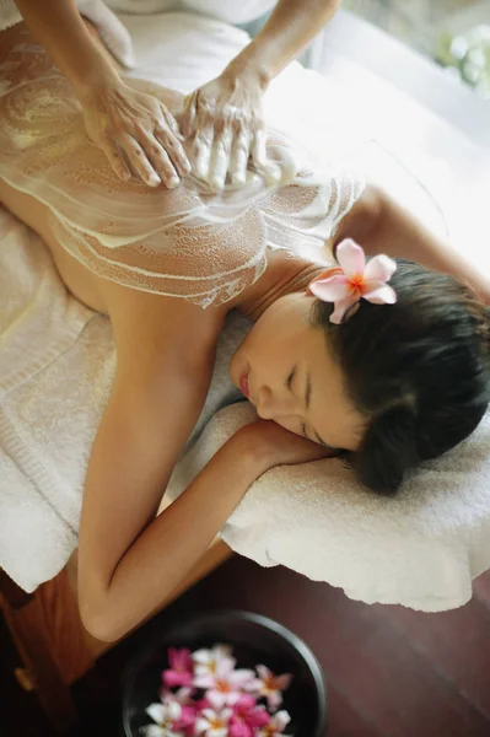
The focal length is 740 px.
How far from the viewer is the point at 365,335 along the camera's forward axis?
2.77 ft

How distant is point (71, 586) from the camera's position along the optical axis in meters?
1.13

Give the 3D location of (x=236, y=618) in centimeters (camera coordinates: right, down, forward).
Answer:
(-2, 45, 132)

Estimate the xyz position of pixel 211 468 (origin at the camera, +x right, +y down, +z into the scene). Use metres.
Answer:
(-0.04, 0.13, 0.95)

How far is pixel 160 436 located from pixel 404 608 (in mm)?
873

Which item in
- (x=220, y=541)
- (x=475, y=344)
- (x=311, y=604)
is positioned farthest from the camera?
(x=311, y=604)

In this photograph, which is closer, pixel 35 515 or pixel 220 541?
pixel 35 515

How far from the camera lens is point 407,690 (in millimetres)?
1441

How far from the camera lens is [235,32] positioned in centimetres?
136

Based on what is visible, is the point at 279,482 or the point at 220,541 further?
the point at 220,541

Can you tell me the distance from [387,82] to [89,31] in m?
0.66

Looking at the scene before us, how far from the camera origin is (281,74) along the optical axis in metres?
1.34

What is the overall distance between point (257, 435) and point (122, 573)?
0.24 metres

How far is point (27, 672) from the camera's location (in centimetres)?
128

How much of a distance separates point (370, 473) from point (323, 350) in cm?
16

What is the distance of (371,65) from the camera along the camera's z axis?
5.11 feet

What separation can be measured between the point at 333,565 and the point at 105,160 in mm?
617

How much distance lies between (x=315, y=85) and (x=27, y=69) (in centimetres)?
52

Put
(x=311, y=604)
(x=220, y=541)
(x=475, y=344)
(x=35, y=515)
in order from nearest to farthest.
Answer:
(x=475, y=344) < (x=35, y=515) < (x=220, y=541) < (x=311, y=604)

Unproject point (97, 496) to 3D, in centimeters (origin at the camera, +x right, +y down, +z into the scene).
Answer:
(-18, 16, 92)

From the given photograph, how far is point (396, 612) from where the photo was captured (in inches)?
61.0

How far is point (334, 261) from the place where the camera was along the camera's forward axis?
112 cm

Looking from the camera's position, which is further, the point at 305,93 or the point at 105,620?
the point at 305,93
